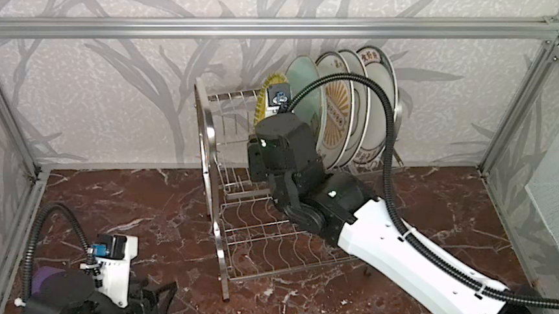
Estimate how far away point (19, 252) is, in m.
1.098
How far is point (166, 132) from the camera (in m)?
1.209
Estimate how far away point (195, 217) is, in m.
1.133
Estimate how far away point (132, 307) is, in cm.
60.7
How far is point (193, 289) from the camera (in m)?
1.010
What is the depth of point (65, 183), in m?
1.216
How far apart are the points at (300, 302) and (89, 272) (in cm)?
53.2
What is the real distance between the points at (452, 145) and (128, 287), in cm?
98.3
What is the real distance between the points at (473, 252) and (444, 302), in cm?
65.8
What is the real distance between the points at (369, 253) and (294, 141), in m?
0.159
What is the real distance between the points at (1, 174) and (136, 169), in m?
0.319
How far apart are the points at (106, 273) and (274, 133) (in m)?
0.273
